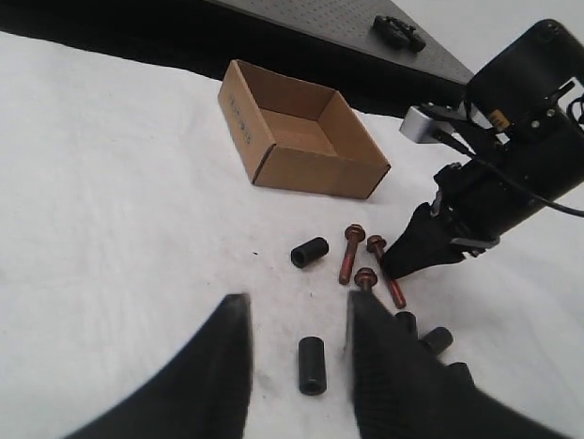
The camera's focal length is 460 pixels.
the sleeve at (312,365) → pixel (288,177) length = 194 millimetres
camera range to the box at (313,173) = 451 millimetres
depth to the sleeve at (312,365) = 306 millimetres
